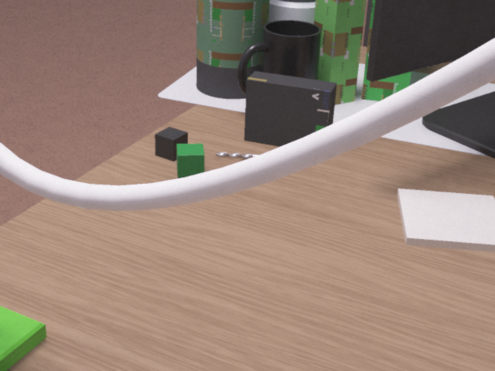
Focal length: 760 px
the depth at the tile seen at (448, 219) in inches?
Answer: 26.4
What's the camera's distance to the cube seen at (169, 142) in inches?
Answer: 30.0
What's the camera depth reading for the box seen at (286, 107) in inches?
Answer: 31.0
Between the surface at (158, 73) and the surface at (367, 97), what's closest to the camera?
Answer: surface at (367, 97)
